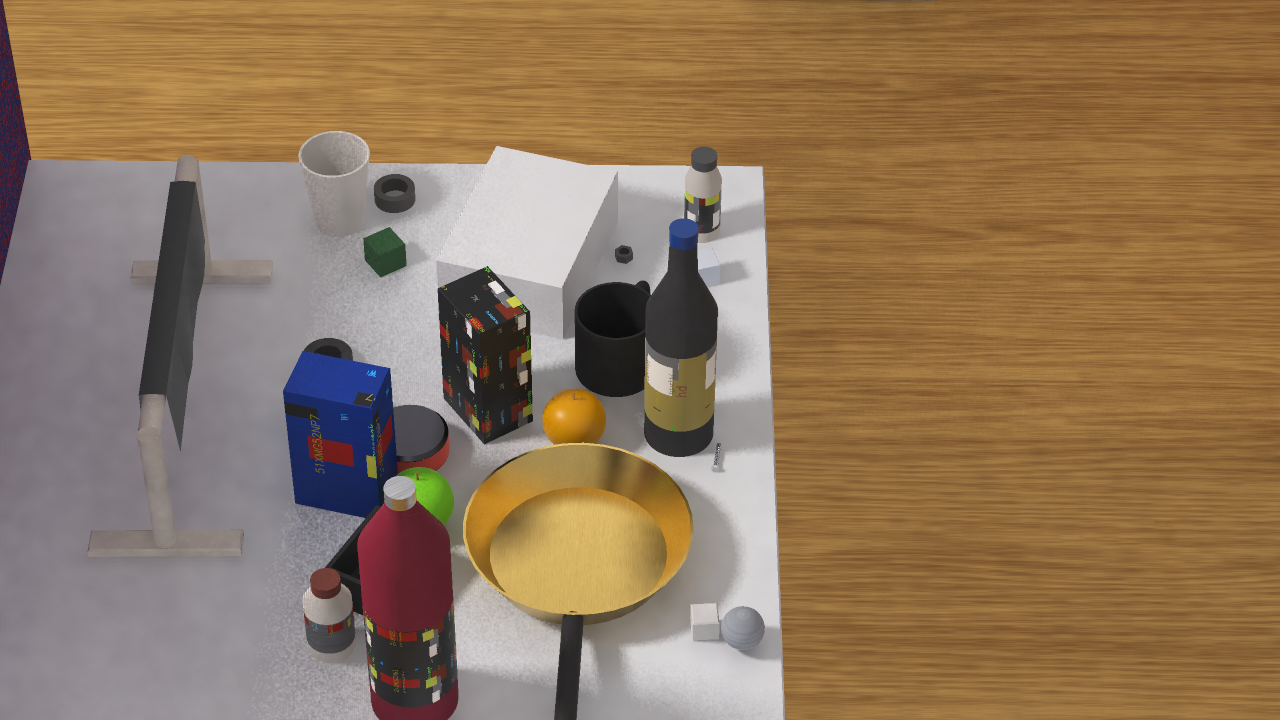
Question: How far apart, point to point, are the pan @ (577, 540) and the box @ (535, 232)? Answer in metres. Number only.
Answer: 0.41

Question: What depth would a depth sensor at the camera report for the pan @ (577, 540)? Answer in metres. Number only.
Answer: 3.13

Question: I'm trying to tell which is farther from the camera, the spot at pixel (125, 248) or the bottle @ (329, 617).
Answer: spot at pixel (125, 248)

